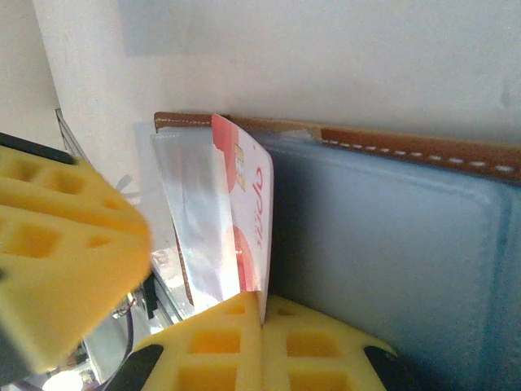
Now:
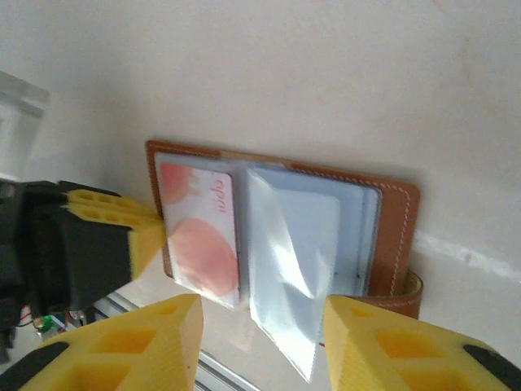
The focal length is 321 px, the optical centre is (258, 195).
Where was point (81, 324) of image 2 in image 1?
[144, 307]
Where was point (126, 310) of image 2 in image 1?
[179, 315]
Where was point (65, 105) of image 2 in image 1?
[122, 48]
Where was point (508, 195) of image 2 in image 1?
out of view
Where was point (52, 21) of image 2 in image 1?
out of view
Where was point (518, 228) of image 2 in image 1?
out of view
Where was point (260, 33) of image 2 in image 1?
out of view
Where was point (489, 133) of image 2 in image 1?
out of view
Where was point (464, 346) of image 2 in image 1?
on the gripper
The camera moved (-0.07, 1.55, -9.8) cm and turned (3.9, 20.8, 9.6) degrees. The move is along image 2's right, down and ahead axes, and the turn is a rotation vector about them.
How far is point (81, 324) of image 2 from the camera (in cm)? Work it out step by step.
Same point in image 1: (144, 307)
Lens distortion: small
Without the rotation = (144, 307) rotated by (-3.9, -20.8, -9.6) degrees = (10, 395)
Disparity in x = 10 - 81 = -71 px
Pixels from centre = 10 - 258 = -248 px
Depth = (focal length × move right - pixels from centre × move ahead) / disparity = (321 × (-0.07) - (-248) × (-9.8)) / (-71) = (-22.47 - 2430.4) / (-71) = -2452.87 / (-71) = 34.5 cm
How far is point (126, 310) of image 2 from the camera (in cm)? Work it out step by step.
Same point in image 1: (179, 315)
Lens distortion: small
Without the rotation = (179, 315) rotated by (-3.9, -20.8, -9.6) degrees = (61, 389)
Disparity in y = 389 - 310 = 79 px
Pixels from centre = 389 - 195 = 194 px
Depth = (focal length × move down - pixels from centre × move ahead) / disparity = (321 × 1.55 - 194 × (-9.8)) / 79 = (497.55 - (-1901.2)) / 79 = 2398.75 / 79 = 30.4 cm
